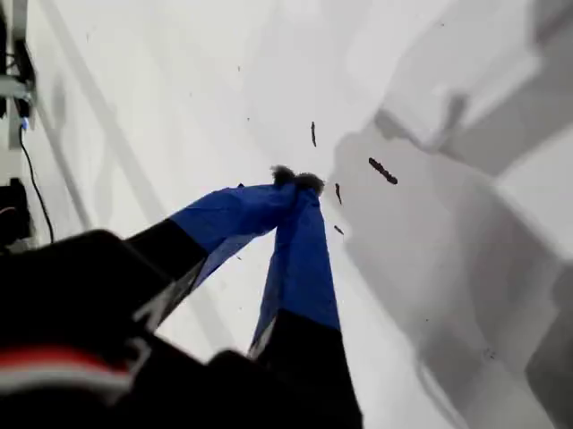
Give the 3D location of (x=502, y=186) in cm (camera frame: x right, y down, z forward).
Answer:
(6.6, -0.9, 13.4)

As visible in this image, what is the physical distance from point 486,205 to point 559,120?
0.031 metres

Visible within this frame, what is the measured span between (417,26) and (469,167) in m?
0.049

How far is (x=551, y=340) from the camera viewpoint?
0.132 m

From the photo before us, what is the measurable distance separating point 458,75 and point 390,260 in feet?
0.225

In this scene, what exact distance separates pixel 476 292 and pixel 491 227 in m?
0.023

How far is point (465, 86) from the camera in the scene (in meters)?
0.136

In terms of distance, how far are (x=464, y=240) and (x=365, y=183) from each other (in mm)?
42

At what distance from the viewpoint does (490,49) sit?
0.130 meters

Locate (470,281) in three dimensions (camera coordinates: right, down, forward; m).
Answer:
(0.062, 0.022, 0.146)

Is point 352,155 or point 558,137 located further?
point 352,155

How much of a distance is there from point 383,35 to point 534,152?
0.063 meters

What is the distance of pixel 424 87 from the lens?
0.476 feet

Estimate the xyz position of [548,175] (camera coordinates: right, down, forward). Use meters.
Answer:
(0.075, -0.011, 0.125)

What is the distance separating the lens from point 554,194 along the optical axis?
0.125 meters

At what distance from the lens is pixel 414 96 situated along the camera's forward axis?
0.486 feet

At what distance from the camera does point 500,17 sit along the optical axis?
5.00 inches

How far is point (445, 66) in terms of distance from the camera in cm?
13.9

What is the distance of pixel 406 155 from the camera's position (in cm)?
15.4
